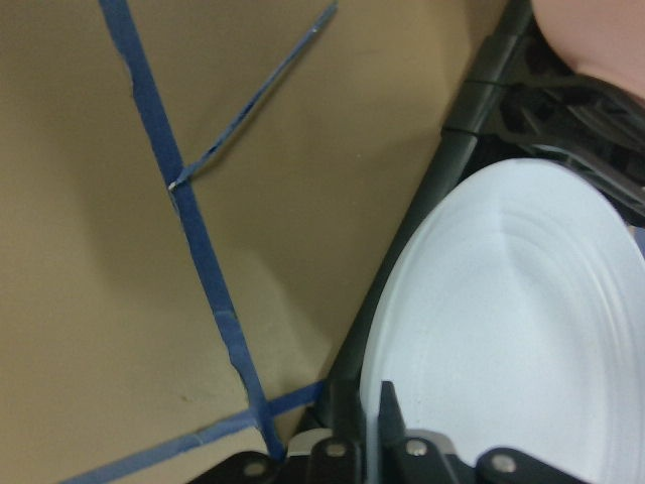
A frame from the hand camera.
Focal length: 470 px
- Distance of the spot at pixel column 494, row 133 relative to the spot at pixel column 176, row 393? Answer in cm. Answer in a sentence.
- A string stretched from the spot at pixel column 176, row 393 to the spot at pixel column 494, row 133 would measure 18.8 cm.
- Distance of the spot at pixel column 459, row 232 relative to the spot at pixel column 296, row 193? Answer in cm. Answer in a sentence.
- A string stretched from the spot at pixel column 296, row 193 to the spot at pixel column 459, row 232 would measure 7.5 cm.
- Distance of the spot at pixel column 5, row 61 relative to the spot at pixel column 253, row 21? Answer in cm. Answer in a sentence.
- A string stretched from the spot at pixel column 253, row 21 to the spot at pixel column 5, row 61 would measure 9.5 cm.
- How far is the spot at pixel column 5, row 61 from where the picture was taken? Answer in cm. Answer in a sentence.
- The spot at pixel column 5, row 61 sits 17.3 cm from the camera.
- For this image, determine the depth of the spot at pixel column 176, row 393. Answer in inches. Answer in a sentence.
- The spot at pixel column 176, row 393 lies at roughly 8.7 in from the camera.
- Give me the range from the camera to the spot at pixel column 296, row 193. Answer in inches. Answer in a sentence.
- The range from the camera to the spot at pixel column 296, row 193 is 8.5 in.
